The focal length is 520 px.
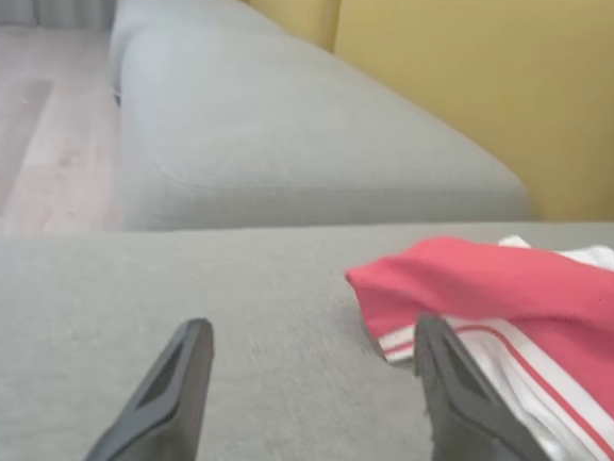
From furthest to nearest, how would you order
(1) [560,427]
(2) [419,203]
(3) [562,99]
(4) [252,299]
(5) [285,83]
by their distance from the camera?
(5) [285,83], (3) [562,99], (2) [419,203], (4) [252,299], (1) [560,427]

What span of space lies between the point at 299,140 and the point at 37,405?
0.535 metres

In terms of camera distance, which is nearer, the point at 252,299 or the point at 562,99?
the point at 252,299

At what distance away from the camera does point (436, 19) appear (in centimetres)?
111.7

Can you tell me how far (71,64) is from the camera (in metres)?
2.494

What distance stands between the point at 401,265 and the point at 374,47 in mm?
1206

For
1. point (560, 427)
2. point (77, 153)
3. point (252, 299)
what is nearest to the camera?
point (560, 427)

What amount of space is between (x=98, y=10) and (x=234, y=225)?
330.5cm

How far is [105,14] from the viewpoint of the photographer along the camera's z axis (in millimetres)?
3390

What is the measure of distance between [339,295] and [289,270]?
4.4 centimetres

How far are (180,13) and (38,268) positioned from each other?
5.312 ft

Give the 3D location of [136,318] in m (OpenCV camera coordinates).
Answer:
(-0.098, 0.051, 0.297)

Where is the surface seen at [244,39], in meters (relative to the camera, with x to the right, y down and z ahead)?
(-0.154, -0.463, 1.329)

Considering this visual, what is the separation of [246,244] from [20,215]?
96.8 cm

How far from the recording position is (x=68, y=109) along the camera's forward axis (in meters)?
1.883

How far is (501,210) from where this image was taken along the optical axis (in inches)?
29.23

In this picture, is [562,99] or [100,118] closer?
[562,99]

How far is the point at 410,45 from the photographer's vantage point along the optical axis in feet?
3.978

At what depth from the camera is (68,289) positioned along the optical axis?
12.52 inches

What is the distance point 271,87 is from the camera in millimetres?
908

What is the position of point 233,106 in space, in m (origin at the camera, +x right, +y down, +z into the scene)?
(-0.108, -0.181, 0.794)

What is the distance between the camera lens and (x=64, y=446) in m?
0.212

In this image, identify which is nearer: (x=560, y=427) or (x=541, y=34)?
(x=560, y=427)
